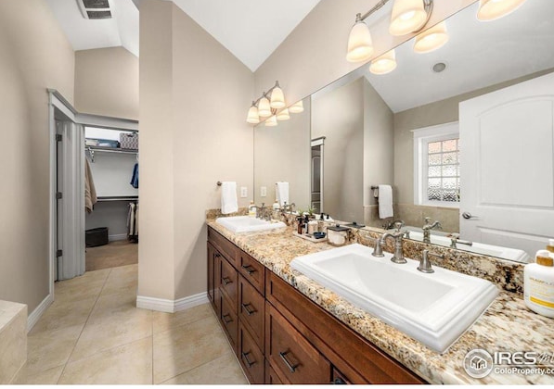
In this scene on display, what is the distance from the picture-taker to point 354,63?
133cm

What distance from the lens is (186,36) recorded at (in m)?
2.06

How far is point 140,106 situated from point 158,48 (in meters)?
0.54

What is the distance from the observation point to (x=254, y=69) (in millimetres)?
2467

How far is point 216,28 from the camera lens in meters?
2.13

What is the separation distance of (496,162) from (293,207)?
1.35 m

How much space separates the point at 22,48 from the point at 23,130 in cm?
63

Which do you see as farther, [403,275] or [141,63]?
[141,63]

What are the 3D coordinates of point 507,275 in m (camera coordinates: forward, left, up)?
(0.72, -0.78, -0.27)

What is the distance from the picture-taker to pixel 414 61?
1.04 meters

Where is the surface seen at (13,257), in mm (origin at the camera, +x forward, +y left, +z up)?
(1612, 1907, -462)

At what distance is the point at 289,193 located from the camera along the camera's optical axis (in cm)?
203

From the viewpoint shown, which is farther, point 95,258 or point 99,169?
point 99,169

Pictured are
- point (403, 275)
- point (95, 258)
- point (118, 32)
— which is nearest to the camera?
point (403, 275)

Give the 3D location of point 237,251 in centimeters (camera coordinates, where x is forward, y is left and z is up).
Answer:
(140, 25, -37)

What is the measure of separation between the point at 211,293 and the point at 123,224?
362 centimetres

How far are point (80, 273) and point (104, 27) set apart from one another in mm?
2958

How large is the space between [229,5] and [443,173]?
83.0 inches

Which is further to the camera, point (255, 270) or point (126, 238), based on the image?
point (126, 238)

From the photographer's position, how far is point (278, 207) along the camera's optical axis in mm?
2123

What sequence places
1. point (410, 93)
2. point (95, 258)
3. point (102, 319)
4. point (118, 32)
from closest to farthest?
point (410, 93) → point (102, 319) → point (118, 32) → point (95, 258)

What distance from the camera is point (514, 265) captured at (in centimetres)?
71

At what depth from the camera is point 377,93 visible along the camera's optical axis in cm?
121
